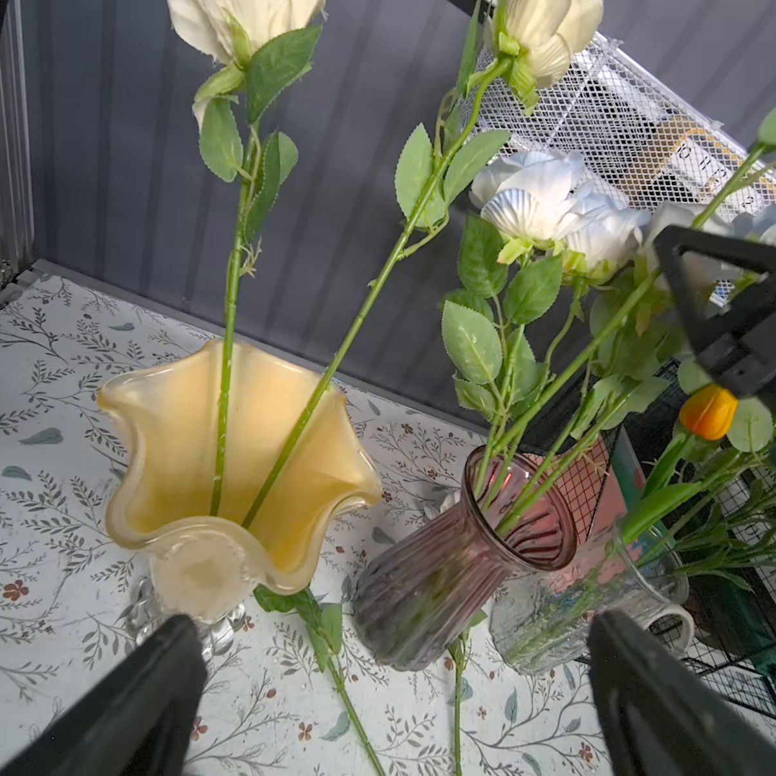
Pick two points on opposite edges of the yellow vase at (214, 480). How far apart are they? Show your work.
Actual size ~ 13.0 cm
Edges: (106, 521), (353, 430)
Apparent size = sqrt((353 - 106)**2 + (521 - 430)**2) = 263 px
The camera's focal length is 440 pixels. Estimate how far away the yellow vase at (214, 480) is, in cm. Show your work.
Depth = focal length * actual size / apparent size = 440 * 13.0 / 263 = 21.7 cm
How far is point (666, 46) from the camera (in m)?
0.422
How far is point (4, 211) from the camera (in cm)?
49.6
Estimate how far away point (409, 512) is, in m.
0.544
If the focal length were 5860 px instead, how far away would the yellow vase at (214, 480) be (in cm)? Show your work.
Depth = focal length * actual size / apparent size = 5860 * 13.0 / 263 = 289.7 cm
